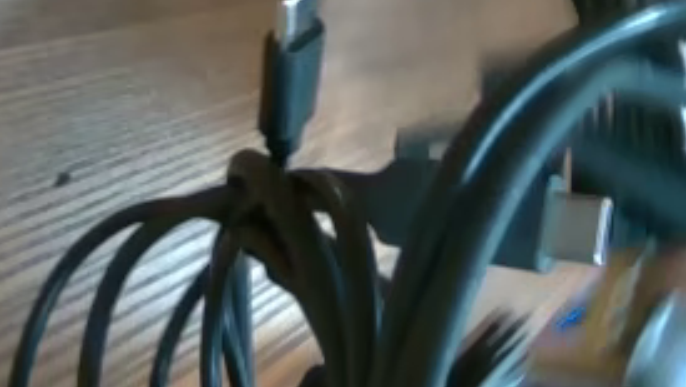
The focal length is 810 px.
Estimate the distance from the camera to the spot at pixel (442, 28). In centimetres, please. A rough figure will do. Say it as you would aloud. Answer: forty-four centimetres
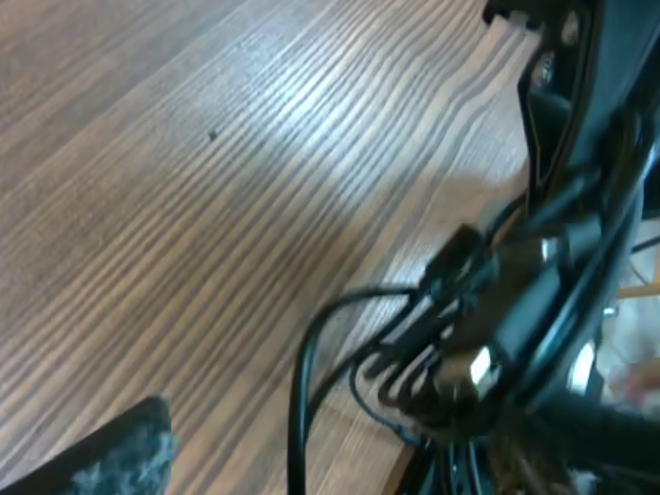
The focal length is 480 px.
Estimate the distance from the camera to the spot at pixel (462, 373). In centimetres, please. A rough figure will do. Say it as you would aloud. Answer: eleven centimetres
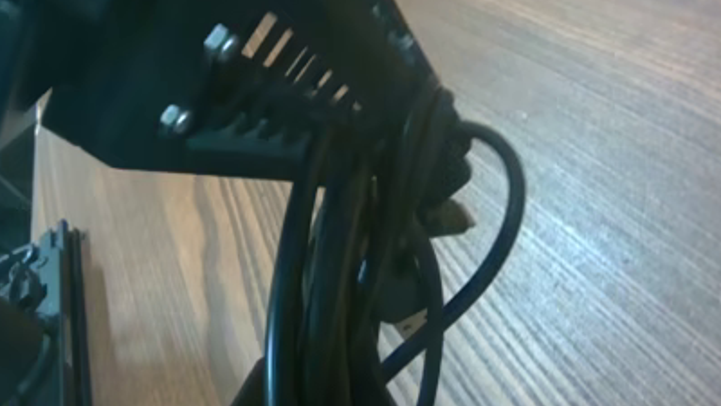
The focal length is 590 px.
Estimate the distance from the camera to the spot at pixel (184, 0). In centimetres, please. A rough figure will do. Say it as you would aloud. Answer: nine centimetres
